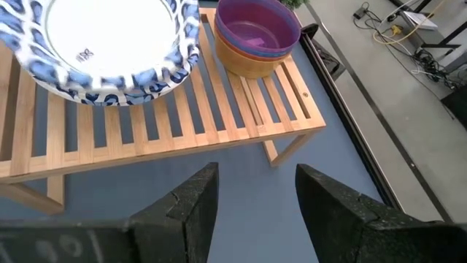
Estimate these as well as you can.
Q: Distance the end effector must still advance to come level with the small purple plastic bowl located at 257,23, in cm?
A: approximately 30.1 cm
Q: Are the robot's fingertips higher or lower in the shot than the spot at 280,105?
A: lower
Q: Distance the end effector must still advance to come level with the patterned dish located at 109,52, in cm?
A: approximately 20.3 cm
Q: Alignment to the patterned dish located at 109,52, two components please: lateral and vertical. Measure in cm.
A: left: 16.6 cm, then up: 4.7 cm
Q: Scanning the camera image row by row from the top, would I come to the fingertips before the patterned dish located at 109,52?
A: no
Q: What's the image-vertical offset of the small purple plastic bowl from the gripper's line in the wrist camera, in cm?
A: up: 8.6 cm
